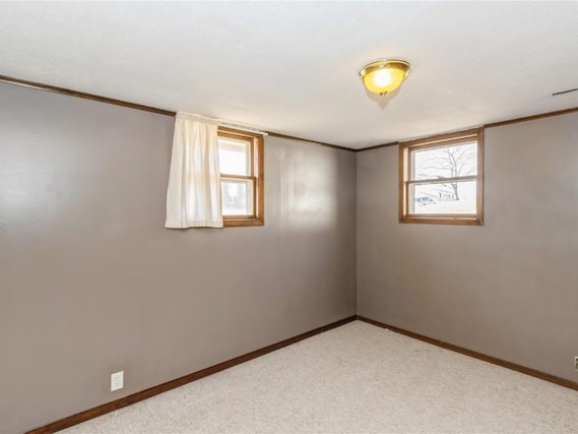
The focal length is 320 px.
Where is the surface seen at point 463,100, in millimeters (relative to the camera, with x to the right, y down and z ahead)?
(1371, -917, 2528)

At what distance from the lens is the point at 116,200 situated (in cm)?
254

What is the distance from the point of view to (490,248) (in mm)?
3268

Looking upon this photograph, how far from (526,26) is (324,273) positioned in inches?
126

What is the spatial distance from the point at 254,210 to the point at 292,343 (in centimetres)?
160

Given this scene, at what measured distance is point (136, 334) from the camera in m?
2.65

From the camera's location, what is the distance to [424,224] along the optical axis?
12.5 ft

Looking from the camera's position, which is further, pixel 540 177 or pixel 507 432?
pixel 540 177

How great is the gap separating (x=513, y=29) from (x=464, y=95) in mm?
905

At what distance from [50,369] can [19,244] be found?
0.89 meters

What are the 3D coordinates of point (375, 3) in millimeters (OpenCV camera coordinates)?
(362, -895, 1356)

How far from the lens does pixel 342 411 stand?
249 cm

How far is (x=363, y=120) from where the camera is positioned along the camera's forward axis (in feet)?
10.1

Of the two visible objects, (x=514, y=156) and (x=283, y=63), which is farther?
(x=514, y=156)

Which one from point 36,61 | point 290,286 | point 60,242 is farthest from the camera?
point 290,286

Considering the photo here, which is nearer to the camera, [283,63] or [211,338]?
[283,63]

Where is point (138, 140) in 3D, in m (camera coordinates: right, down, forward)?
(-1.22, -0.62, 2.65)

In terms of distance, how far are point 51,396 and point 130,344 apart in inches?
22.0

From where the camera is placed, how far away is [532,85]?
7.34 ft

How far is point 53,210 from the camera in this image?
2275mm

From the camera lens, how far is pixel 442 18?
1.46m

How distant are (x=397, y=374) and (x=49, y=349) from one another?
9.32ft

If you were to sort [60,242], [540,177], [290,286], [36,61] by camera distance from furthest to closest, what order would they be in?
1. [290,286]
2. [540,177]
3. [60,242]
4. [36,61]
